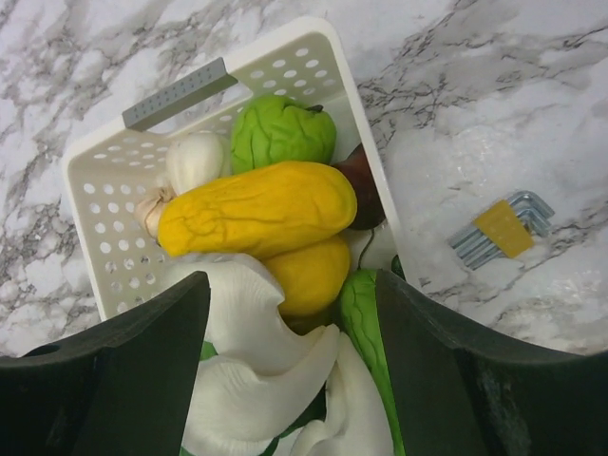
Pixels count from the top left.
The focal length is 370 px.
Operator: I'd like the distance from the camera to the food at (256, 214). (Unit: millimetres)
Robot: 190mm
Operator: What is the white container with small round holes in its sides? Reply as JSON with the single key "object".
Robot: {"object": "plastic basket"}
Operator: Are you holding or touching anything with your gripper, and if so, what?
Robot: There is a white, leafy-looking item between my gripper's dark fingers, but I can't tell from this view whether they are touching it.
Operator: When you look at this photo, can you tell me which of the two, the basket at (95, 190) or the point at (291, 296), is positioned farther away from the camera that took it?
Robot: The basket at (95, 190)
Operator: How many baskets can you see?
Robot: There is one basket.
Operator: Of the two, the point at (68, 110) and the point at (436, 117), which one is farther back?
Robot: The point at (68, 110)
